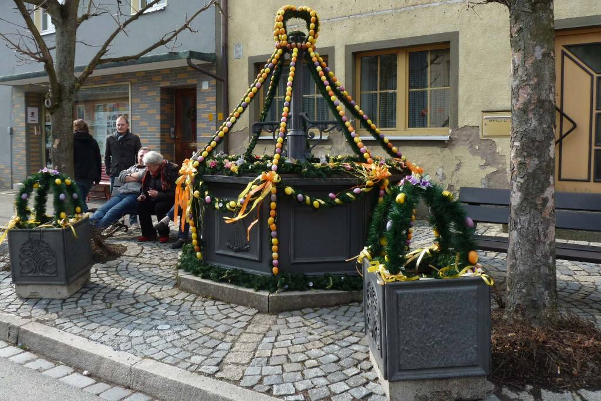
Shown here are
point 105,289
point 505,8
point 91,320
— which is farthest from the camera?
point 505,8

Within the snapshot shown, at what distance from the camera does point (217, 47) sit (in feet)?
37.1

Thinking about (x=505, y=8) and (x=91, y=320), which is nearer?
(x=91, y=320)

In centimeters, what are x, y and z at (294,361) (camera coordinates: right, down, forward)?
(-4, 105, 374)

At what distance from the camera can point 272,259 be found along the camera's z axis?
4984 mm

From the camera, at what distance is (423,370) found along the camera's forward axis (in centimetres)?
315

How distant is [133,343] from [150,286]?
1.46 meters

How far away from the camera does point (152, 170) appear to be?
7.68m

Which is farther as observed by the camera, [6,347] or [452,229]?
[6,347]

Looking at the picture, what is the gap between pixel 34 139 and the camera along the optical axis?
16.2 metres

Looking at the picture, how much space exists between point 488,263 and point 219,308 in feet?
10.1

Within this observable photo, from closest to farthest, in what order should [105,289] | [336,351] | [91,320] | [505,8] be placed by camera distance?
[336,351] → [91,320] → [105,289] → [505,8]

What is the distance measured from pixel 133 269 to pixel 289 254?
7.04ft

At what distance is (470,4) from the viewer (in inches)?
332

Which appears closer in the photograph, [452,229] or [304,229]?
[452,229]

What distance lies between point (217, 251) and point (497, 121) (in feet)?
16.1

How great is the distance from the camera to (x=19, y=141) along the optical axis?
16.1m

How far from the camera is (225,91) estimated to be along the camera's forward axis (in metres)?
11.2

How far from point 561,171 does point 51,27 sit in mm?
13364

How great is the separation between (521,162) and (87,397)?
3146 mm

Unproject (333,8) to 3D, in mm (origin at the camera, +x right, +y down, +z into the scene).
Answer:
(556, -3276, 9781)

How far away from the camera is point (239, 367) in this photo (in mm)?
3686

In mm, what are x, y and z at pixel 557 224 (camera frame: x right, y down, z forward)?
(2393, 224, 5328)
